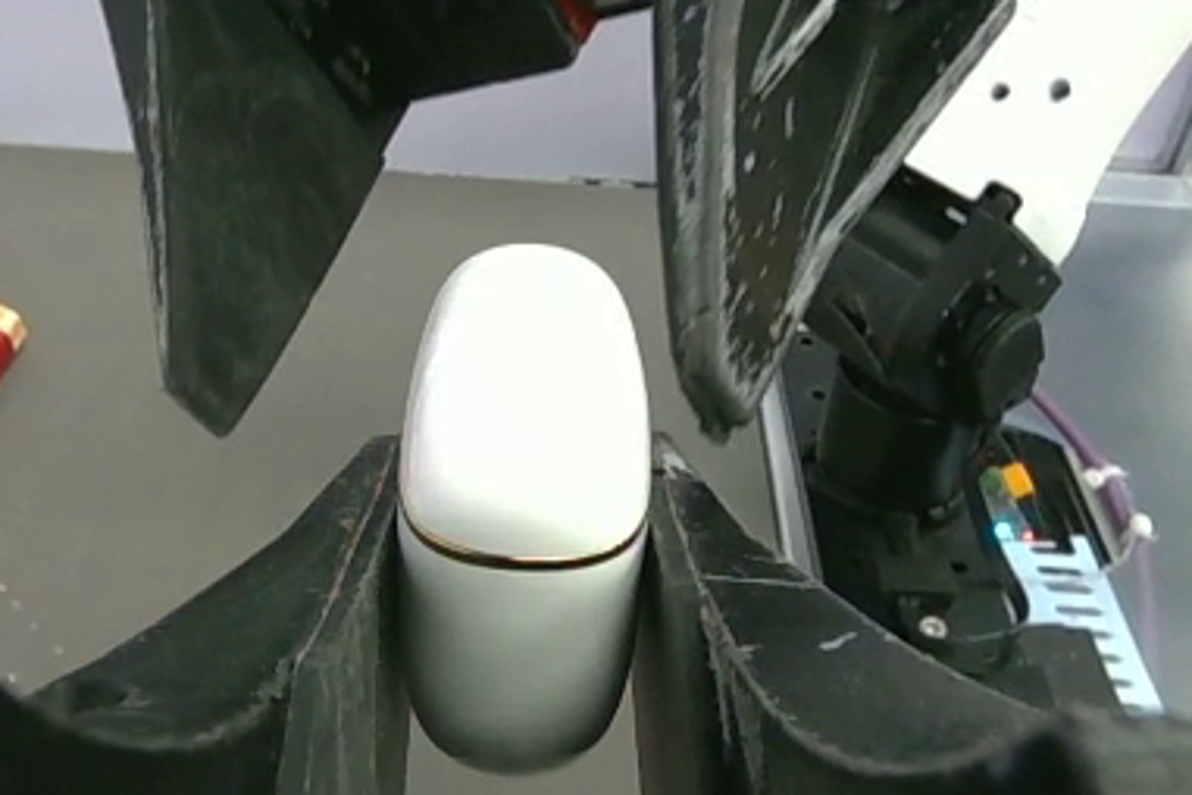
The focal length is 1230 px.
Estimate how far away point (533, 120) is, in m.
0.765
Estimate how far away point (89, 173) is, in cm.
70.3
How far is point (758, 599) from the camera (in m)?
0.094
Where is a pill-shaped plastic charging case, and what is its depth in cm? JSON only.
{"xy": [514, 511], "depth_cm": 9.9}
